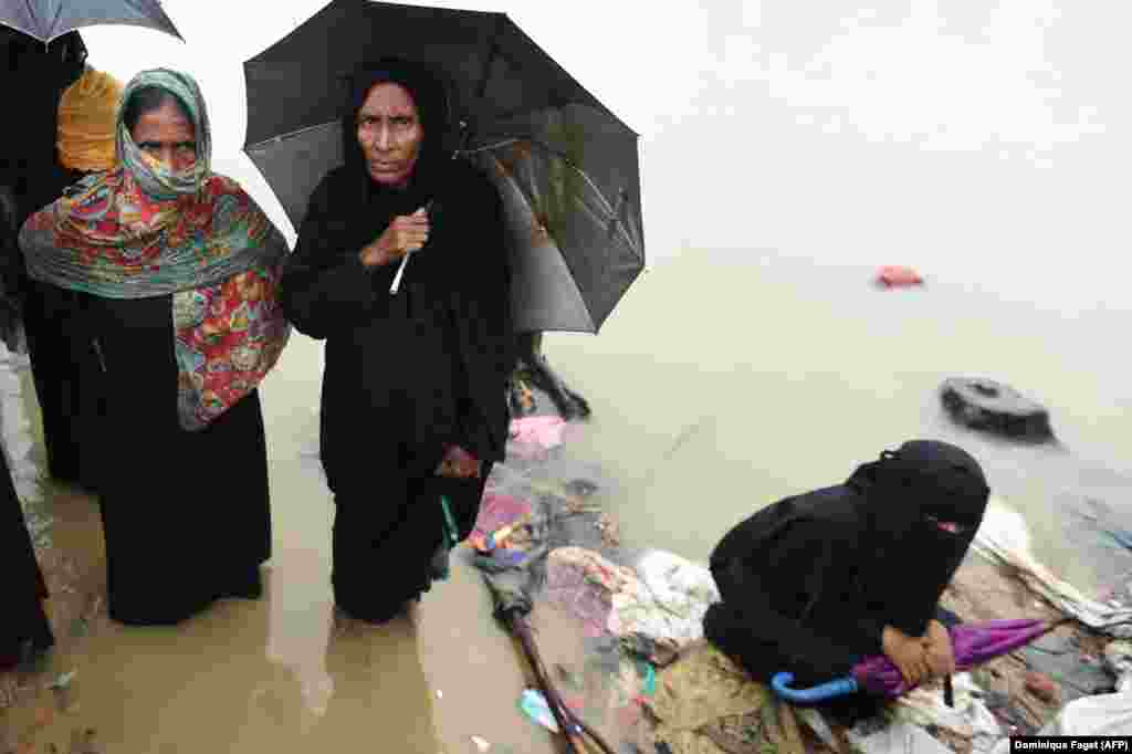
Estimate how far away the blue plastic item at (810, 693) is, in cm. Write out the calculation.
Edges: (770, 686), (859, 687)
Physical span: about 28.1 cm
Apparent span = sqrt((859 - 770)^2 + (687 - 686)^2) = 89 px
Focal length: about 780 px
Distance = focal length * physical span / apparent span = 780 * 28.1 / 89 = 246.3 cm
